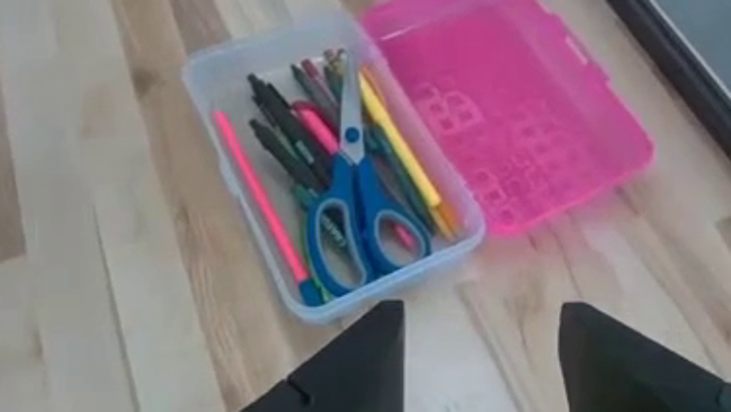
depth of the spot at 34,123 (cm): 46.7
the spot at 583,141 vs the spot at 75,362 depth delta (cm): 8.4
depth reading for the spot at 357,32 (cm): 47.9
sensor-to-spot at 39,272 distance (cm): 40.9
